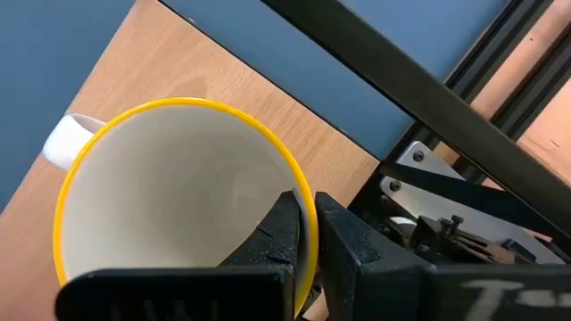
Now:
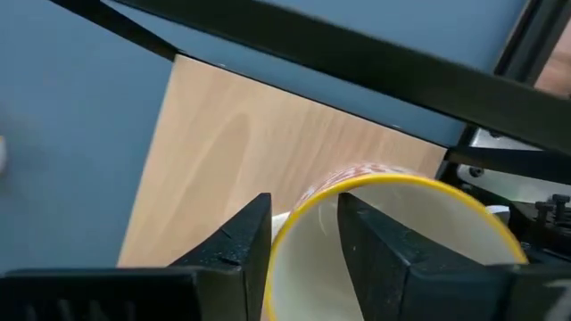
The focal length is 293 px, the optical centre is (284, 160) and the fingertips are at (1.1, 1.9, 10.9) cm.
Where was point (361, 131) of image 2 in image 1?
[313, 126]
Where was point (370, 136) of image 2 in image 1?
[320, 133]
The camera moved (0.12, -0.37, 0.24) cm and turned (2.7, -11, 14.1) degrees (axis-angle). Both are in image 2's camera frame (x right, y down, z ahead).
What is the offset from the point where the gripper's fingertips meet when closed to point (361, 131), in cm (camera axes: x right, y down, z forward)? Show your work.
Match in image 1: (313, 126)
Lens distortion: small
Without the rotation = (313, 126) rotated by (-2.7, 11, -14.1) degrees = (363, 126)
Parallax in y = 126 − 131 = -5 px, too small to triangulate
Depth by eye ≈ 19.0 cm
Right of the camera = (x − centre x) × depth / focal length = (361 − 284) × 19.0 / 293 = 5.0 cm
Down from the camera = (y − centre y) × depth / focal length = (131 − 160) × 19.0 / 293 = -1.9 cm
From the fingertips = (right, down, depth) − fingertips = (5.0, -1.9, 19.0) − (1.1, 1.9, 10.9) = (3.9, -3.8, 8.1) cm
Between the fingers? no
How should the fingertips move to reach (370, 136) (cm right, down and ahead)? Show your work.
Match in image 1: (320, 133)
Lens distortion: small
Without the rotation = (320, 133) rotated by (-2.7, 11, -14.1) degrees = (372, 131)
Parallax in y = 131 − 136 = -5 px, too small to triangulate
Depth by eye ≈ 19.0 cm
Right of the camera = (x − centre x) × depth / focal length = (370 − 284) × 19.0 / 293 = 5.6 cm
Down from the camera = (y − centre y) × depth / focal length = (136 − 160) × 19.0 / 293 = -1.6 cm
From the fingertips = (right, down, depth) − fingertips = (5.6, -1.6, 19.0) − (1.1, 1.9, 10.9) = (4.5, -3.5, 8.1) cm
Between the fingers? no
